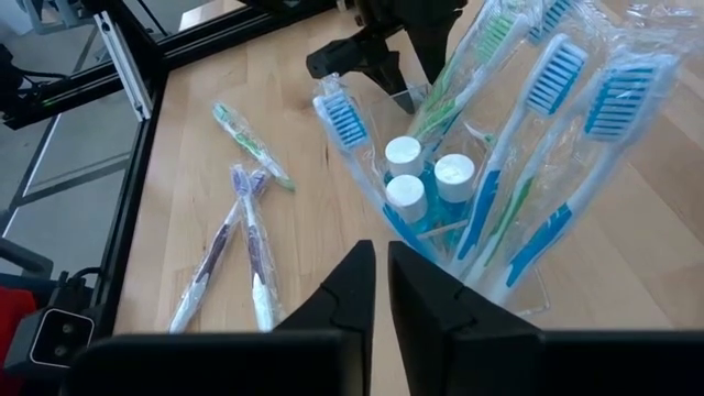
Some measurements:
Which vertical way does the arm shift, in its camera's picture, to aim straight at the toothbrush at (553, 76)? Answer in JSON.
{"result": "up"}
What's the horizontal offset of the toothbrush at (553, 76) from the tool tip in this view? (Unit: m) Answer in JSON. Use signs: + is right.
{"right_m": 0.068}
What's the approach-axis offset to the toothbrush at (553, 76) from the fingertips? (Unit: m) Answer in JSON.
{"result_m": 0.049}
